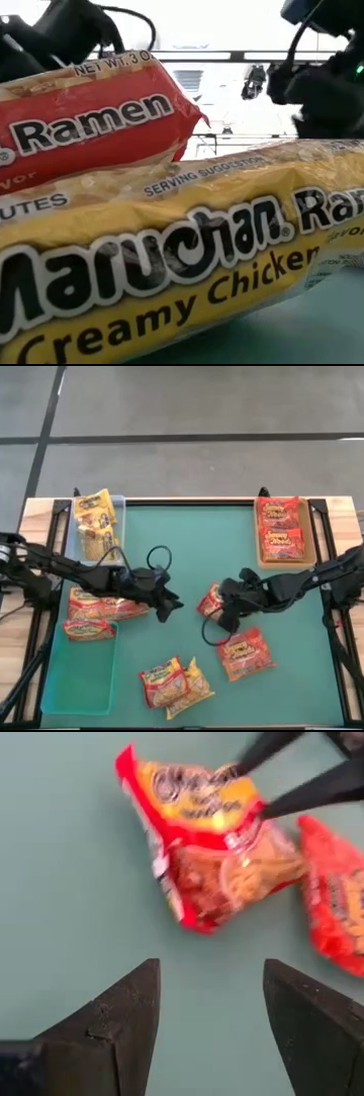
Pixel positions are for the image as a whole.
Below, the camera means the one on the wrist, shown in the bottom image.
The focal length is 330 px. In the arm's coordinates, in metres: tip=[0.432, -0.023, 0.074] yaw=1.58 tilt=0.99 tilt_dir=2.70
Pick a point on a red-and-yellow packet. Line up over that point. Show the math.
Red-and-yellow packet: at (209, 840)
Going straight down, the gripper lands at: (123, 1011)
Error right in the picture ≈ 0.026 m
Error up in the picture ≈ 0.091 m
Picture right, in the arm's axes = (cos(yaw), sin(yaw)) = (cos(1.58), sin(1.58)) = (-0.009, 1.000)
Picture up, in the arm's axes = (-sin(yaw), cos(yaw)) = (-1.000, -0.009)
Move = error right × picture right + error up × picture up = 0.026 × (-0.009, 1.000) + 0.091 × (-1.000, -0.009) = (-0.091, 0.025) m
Target = tip + move = (0.432, -0.023) + (-0.091, 0.025) = (0.341, 0.002) m
Length of the move = √((-0.091)² + 0.025²) = 0.094 m
Lined up to begin with (within 0.02 m)? 0.094 ≥ 0.02, so no
